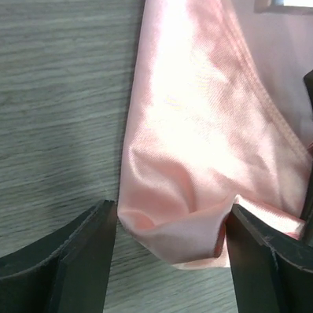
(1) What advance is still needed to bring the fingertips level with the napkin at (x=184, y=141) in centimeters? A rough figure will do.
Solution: 4 cm
